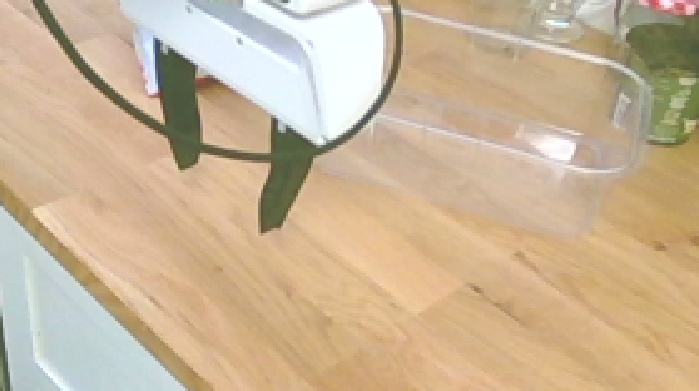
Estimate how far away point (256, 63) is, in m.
0.548
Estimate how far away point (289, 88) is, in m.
0.536
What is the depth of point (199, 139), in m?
0.664
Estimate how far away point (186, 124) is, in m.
0.647
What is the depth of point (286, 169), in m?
0.583
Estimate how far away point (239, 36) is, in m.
0.550
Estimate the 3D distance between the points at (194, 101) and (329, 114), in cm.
15.4
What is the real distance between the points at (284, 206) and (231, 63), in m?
0.099
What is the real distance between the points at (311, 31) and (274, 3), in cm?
2.7
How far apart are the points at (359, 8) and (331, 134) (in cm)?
6.7
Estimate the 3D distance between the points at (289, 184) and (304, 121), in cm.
7.0
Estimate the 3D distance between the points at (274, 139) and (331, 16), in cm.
10.1
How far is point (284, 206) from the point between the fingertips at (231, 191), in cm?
5.3
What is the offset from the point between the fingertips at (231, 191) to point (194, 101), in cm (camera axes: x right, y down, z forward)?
-2.4, -5.9, -0.9
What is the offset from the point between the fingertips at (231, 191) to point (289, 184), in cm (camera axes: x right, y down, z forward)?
4.0, -0.3, -5.2
